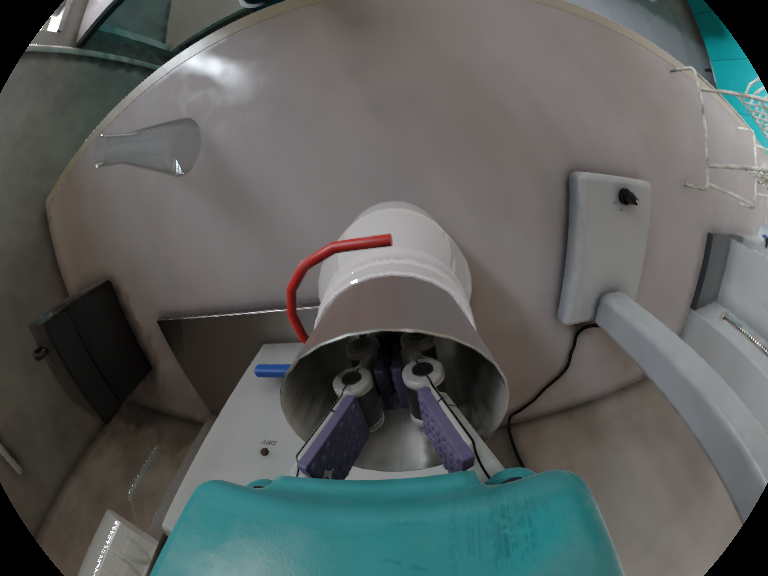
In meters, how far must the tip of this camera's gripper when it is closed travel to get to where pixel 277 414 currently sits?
0.167

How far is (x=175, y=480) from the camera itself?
0.884 ft

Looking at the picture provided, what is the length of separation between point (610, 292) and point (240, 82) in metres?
0.567

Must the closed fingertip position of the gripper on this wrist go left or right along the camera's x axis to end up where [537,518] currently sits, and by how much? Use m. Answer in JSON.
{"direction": "right", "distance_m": 0.016}

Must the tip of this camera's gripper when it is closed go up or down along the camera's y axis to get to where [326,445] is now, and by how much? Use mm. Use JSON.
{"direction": "down", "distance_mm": 24}

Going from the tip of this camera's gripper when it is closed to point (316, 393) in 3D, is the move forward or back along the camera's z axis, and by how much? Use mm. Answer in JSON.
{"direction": "back", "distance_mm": 32}

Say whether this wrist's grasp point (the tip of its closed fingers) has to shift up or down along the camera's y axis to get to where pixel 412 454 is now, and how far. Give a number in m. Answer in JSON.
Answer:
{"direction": "down", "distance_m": 0.061}

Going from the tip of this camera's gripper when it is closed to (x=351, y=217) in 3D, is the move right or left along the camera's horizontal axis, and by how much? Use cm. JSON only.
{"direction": "left", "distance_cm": 4.3}

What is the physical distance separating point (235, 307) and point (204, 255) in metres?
0.090

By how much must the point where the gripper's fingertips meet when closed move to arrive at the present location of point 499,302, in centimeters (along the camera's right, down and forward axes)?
(14.6, -0.3, 17.2)

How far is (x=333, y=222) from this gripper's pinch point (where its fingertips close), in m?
0.180

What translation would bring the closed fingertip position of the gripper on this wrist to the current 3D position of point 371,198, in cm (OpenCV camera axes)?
(-2.0, -12.0, 12.5)

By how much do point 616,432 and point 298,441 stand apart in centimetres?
58.4

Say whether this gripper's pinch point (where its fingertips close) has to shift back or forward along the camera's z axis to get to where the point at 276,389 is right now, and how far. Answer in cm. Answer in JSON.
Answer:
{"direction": "forward", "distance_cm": 10.5}

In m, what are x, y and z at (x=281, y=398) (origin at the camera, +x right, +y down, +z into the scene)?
(-0.037, 0.040, 0.083)

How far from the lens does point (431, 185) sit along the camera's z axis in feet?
0.868

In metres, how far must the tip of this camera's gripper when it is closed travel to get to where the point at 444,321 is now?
0.072

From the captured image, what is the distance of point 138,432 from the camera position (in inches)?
16.74

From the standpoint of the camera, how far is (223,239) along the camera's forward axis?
0.974 ft

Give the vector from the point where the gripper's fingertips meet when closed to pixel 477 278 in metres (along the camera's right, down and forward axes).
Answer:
(0.109, -0.034, 0.159)
